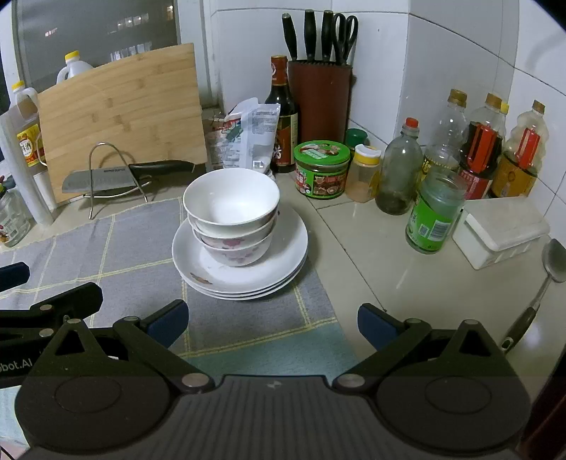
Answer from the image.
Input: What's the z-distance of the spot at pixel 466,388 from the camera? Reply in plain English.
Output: As far as I can tell, the spot at pixel 466,388 is 41mm from the camera.
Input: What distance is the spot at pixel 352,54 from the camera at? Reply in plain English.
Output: As far as I can tell, the spot at pixel 352,54 is 409mm from the camera.
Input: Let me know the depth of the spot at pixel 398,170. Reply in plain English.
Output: The spot at pixel 398,170 is at a depth of 386mm.
